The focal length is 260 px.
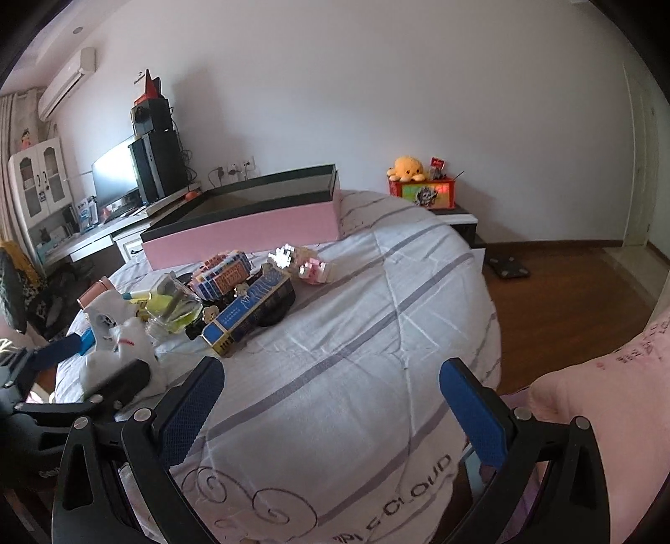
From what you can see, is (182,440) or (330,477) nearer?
(182,440)

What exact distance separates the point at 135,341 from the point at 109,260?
240.3cm

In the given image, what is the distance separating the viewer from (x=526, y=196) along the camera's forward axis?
4.154 ft

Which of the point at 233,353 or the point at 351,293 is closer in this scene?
the point at 233,353

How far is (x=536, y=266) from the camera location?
1283 millimetres

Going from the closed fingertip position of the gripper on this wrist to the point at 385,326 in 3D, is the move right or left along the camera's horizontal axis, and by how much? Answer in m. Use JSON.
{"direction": "right", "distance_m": 0.034}

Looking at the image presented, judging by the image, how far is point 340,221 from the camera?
1.044ft

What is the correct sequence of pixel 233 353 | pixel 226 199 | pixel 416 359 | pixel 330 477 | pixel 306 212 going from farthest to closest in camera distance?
pixel 226 199, pixel 306 212, pixel 233 353, pixel 416 359, pixel 330 477

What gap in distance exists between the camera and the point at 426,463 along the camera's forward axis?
96 mm

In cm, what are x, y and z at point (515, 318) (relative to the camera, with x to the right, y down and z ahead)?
(88.3, 14.9, 98.9)

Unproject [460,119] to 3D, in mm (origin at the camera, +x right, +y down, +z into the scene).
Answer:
(727, -928, 1073)

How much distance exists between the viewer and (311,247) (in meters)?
0.282

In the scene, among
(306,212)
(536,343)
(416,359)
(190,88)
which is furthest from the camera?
(190,88)

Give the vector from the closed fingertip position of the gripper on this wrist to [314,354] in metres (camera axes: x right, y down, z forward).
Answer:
(-0.010, 0.003, 0.019)

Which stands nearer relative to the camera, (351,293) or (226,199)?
(351,293)

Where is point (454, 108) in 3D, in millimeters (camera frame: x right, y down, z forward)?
(688, -979, 1043)

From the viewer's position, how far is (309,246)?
0.286 m

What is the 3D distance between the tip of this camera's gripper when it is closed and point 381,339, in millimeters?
37

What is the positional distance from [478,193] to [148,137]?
1838mm

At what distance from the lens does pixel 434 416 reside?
0.109 metres

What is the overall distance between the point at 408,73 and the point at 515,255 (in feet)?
4.342

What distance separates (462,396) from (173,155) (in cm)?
154.1

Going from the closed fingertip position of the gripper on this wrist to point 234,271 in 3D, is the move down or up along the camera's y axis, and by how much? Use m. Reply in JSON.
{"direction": "up", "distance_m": 0.048}

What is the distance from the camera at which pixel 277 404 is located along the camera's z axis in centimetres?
12.2

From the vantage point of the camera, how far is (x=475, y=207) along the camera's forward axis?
1352mm

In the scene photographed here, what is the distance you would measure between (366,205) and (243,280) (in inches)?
9.54

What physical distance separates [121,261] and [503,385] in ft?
8.700
